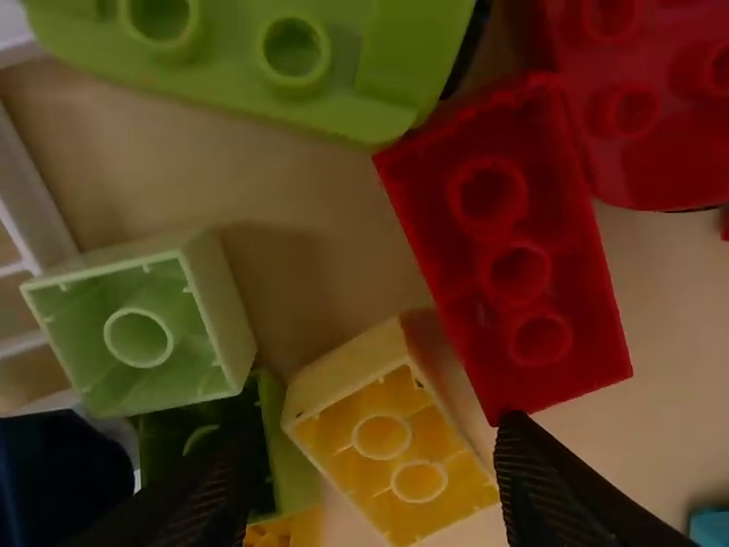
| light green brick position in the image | <144, 325> |
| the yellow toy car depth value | Not in view |
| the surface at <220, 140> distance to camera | 9.9 centimetres |
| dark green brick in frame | Yes |
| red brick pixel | <525, 251> |
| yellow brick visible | Yes |
